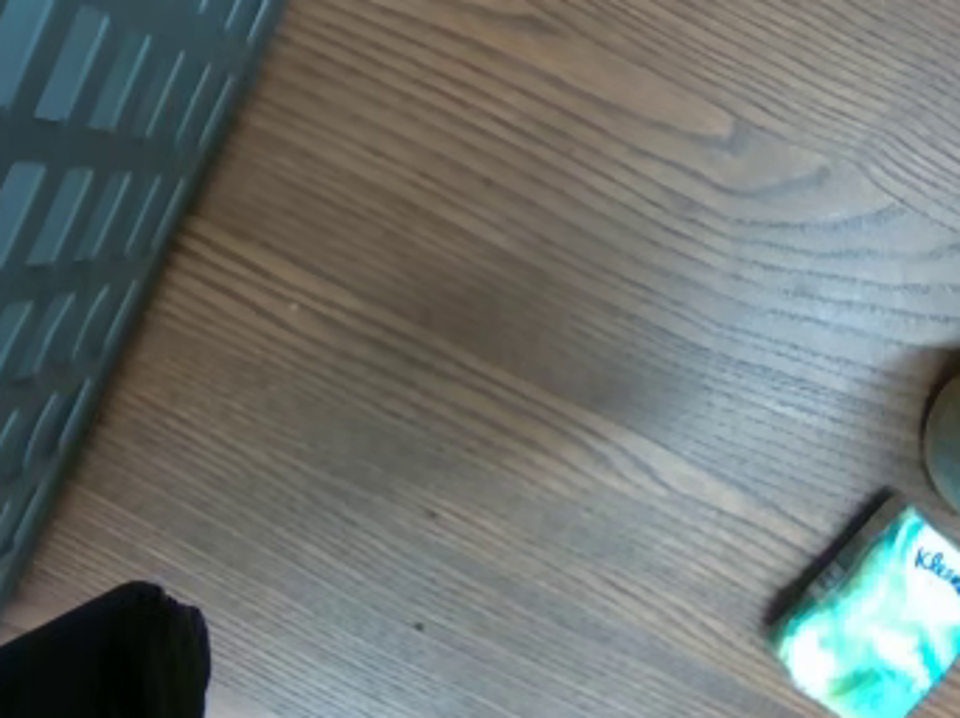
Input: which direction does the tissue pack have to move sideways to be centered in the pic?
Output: Left.
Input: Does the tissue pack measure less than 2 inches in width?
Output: No.
